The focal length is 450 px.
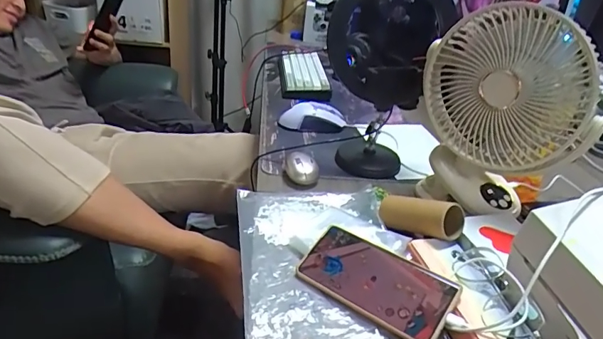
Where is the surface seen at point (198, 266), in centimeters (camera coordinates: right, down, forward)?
(-19.3, 18.2, 84.8)

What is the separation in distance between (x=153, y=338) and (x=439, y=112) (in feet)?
2.66

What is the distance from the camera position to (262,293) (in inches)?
18.65

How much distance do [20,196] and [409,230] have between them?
1.923ft

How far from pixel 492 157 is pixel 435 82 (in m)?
0.13

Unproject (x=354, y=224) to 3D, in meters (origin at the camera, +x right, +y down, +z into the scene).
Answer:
(0.065, 0.068, 0.555)

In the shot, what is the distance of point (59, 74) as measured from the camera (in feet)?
4.75

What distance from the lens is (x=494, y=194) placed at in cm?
61.9

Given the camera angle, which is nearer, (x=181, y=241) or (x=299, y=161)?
(x=299, y=161)

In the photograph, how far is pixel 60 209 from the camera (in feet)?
2.31

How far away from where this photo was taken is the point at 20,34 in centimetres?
140.3

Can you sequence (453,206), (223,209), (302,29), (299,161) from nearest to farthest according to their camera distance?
(453,206) < (299,161) < (223,209) < (302,29)

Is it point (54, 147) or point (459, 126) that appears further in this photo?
point (54, 147)

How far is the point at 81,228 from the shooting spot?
765mm

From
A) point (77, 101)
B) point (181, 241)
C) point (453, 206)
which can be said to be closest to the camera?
point (453, 206)

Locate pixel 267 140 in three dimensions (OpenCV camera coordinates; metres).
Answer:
(-0.060, -0.050, 0.789)

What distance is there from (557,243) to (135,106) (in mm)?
1305

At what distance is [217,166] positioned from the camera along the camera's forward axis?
1076 mm

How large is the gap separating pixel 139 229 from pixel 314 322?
476 millimetres

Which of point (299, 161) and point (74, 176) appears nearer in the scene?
point (299, 161)

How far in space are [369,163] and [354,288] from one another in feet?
0.96

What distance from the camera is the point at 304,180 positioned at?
0.68m

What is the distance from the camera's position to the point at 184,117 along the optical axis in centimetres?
150.5
